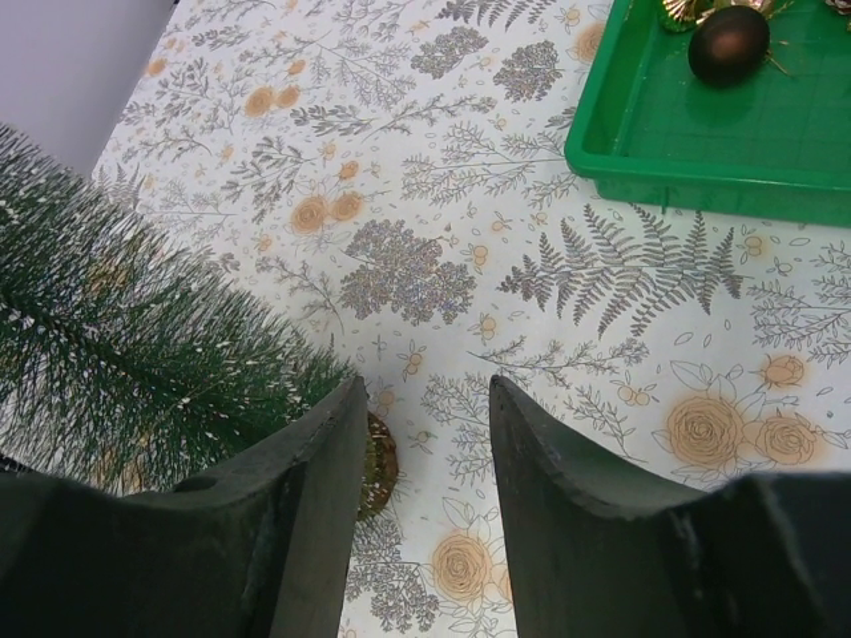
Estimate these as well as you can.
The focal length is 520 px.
### Moving the tray seen at (761, 149) the least distance sideways to touch a side border, which border, left or right, would it touch?
right

### If a sheet were pulled sideways across the picture so it covered the dark ball seen at (728, 47) before the tree seen at (146, 371), which side would it come from, right or left?
right

### To slide the dark ball seen at (728, 47) horizontally in the image until it touches the tree seen at (146, 371), which way does the dark ball seen at (728, 47) move, left or right?
left

